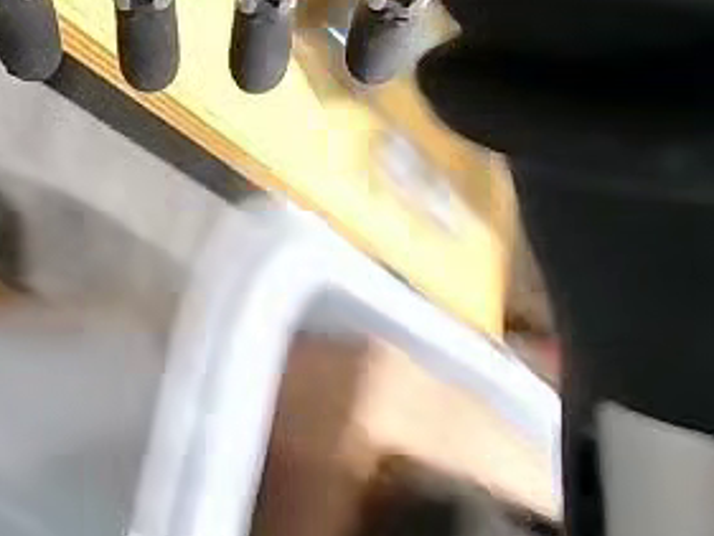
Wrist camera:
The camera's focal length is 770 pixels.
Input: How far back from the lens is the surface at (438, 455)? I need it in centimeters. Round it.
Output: About 32 cm
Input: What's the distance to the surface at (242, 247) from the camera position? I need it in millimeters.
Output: About 292 mm
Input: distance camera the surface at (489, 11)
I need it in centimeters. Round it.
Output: About 6 cm
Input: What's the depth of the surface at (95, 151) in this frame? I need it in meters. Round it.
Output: About 0.80 m
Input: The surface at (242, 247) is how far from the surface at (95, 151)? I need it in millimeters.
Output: About 574 mm
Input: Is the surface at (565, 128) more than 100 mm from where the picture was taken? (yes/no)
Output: No
